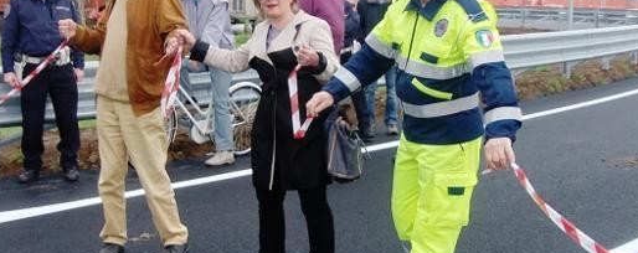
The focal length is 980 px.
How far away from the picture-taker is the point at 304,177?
16.3ft

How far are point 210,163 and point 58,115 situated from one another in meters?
1.42

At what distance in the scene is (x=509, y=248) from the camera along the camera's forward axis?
595 centimetres

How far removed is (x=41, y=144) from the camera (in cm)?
802

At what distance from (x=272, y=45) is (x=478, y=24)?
1.28 metres

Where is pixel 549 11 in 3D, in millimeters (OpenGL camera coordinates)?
(8999, 4488, -38284)

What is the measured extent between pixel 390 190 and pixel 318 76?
2.72m

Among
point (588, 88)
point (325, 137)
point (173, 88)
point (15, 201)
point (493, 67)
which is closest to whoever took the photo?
point (493, 67)

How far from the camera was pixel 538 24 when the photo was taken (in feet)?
123

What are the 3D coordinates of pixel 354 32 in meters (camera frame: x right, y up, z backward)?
(0.38, 1.00, -10.39)

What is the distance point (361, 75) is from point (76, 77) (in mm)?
4050

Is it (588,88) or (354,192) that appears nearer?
(354,192)

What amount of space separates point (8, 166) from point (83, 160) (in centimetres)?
65

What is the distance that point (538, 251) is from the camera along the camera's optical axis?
5.88m

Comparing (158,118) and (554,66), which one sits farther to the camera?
(554,66)

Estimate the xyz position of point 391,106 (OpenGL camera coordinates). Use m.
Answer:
(0.79, 0.22, -10.60)

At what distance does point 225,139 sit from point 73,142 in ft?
4.65

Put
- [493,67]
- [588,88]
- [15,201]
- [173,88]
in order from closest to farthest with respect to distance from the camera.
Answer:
[493,67] < [173,88] < [15,201] < [588,88]

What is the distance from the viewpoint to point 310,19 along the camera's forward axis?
5.19m

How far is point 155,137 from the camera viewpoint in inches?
232

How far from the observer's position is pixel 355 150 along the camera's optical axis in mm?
4944

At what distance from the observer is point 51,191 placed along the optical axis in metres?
7.58

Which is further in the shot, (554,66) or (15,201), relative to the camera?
(554,66)
